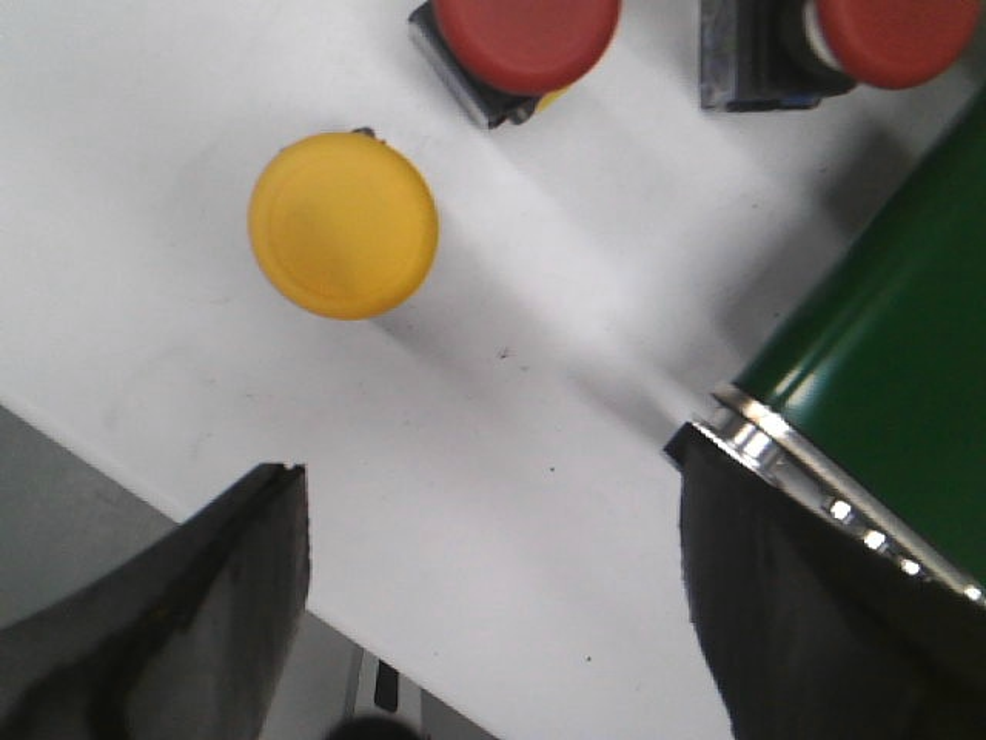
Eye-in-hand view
Question: Reading the picture downward from its upper edge, which comes last, the yellow button at (x=344, y=216) or the red button at (x=529, y=47)?
Answer: the yellow button

Question: Wiping the photo from its right edge toward its left edge, which gets reached sooner, the red button at (x=529, y=47) or the yellow button at (x=344, y=216)?
Answer: the red button

Question: If an outpainting tool extended the scene outward past the yellow button at (x=344, y=216), away from the red button at (x=529, y=47), which border would grow, right or left?
Answer: left

